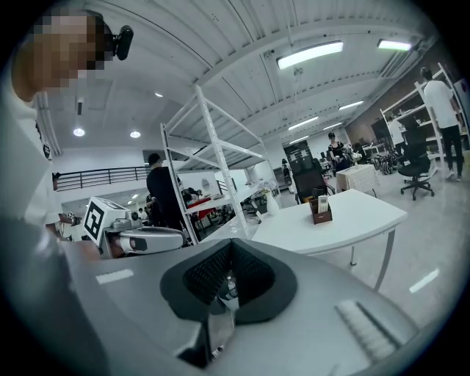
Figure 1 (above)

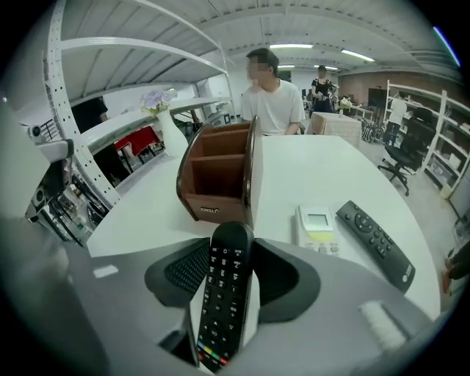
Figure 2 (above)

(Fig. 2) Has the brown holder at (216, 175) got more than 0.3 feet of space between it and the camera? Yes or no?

yes

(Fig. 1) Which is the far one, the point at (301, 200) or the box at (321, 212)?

the point at (301, 200)

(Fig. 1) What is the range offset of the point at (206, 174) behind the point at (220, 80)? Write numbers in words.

eleven feet

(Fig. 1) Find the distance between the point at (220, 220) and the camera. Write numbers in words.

nine feet

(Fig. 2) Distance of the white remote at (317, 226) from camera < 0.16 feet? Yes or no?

no

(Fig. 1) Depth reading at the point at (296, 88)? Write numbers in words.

seven feet

